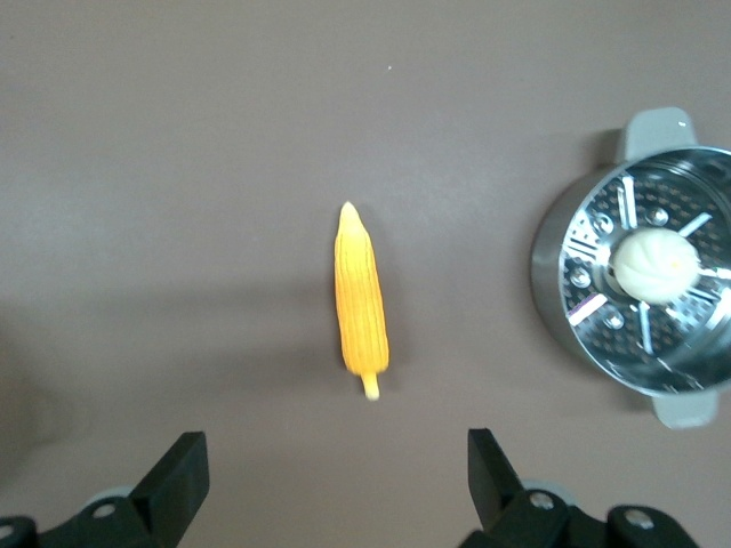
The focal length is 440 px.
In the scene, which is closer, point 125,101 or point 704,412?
point 704,412

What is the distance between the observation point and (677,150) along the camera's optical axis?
1.340 ft

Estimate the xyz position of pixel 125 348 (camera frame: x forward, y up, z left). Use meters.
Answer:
(0.501, -0.083, 0.278)

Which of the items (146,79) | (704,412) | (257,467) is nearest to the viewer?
(704,412)

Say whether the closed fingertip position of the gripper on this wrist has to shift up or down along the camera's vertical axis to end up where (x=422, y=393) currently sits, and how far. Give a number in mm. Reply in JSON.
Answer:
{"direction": "down", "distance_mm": 74}

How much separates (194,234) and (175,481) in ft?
1.321

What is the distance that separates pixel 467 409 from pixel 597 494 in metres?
0.187

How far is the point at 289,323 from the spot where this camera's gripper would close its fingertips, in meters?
0.341

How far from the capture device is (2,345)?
501 mm

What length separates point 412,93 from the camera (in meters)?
0.470

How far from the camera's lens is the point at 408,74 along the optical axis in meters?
0.468

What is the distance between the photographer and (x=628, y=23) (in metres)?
0.461

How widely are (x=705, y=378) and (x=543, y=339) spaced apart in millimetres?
159

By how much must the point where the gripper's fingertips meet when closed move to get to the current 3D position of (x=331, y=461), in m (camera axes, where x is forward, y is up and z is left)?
(0.347, -0.156, 0.032)

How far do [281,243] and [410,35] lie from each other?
261mm

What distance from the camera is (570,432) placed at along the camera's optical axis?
19.87 inches

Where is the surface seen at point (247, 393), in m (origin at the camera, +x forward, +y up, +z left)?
(0.504, -0.134, 0.138)

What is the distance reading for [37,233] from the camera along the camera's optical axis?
489 millimetres

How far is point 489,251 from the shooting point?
48.6cm

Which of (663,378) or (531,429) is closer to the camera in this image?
(663,378)

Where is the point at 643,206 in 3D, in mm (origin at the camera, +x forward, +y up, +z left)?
(480, 76, -301)

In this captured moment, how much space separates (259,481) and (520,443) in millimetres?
306

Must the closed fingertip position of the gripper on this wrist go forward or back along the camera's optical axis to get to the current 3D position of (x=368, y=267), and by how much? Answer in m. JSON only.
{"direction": "forward", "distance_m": 0.290}

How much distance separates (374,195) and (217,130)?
7.22 inches

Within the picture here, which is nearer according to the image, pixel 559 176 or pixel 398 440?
pixel 559 176

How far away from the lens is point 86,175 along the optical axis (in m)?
0.482

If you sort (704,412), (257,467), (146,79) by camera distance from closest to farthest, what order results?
(704,412) → (146,79) → (257,467)
